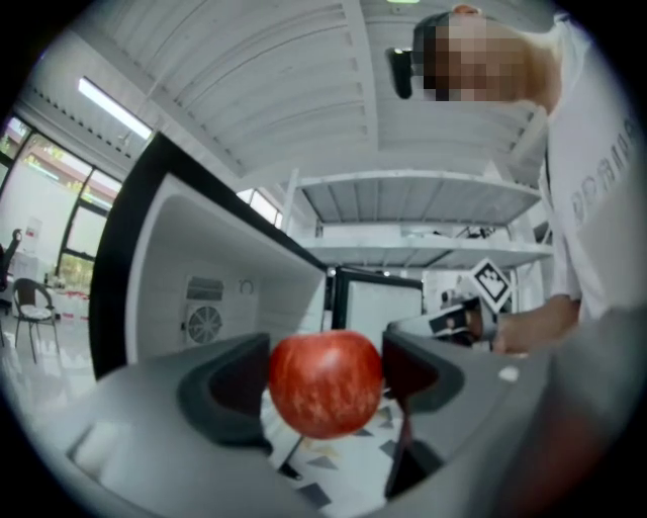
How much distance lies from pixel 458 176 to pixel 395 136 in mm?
1104

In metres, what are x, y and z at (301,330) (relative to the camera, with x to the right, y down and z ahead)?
(-0.061, 0.188, 0.376)

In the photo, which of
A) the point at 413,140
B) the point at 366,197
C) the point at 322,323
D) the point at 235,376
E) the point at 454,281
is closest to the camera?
the point at 235,376

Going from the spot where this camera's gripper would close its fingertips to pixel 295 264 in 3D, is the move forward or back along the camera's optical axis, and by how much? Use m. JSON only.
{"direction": "forward", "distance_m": 0.167}

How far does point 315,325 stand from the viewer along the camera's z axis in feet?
1.225

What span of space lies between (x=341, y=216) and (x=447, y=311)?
1.230 metres

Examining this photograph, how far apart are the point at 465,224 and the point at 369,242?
44.84 inches

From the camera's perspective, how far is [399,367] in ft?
0.206

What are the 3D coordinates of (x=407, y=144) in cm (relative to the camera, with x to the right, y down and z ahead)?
(93.2, -129.2, 134.8)

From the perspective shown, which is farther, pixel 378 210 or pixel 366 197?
pixel 378 210

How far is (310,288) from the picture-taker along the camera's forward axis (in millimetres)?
399

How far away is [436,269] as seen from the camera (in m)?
1.098

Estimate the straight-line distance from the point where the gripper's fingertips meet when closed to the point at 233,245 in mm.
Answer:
163

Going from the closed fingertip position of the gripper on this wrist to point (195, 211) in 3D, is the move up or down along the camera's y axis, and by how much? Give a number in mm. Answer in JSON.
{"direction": "up", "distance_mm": 90}

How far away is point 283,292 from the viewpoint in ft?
1.359

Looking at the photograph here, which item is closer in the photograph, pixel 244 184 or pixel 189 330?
pixel 189 330

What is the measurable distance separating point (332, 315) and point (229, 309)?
26.0 centimetres

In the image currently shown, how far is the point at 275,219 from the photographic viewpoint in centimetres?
544.3

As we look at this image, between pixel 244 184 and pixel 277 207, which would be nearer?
pixel 244 184

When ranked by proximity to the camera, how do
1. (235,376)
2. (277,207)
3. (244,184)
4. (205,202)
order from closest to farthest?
(235,376)
(205,202)
(244,184)
(277,207)

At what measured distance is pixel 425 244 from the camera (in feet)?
2.044

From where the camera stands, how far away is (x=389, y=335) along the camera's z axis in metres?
0.079

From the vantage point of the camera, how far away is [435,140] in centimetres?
121.5

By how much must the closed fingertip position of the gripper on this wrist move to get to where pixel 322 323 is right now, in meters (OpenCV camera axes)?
(-0.013, 0.116, 0.273)

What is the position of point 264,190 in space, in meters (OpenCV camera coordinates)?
(-2.037, -2.301, 4.681)

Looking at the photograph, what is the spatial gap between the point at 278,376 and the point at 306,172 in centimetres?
204.3

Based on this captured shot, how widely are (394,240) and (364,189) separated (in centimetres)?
46.7
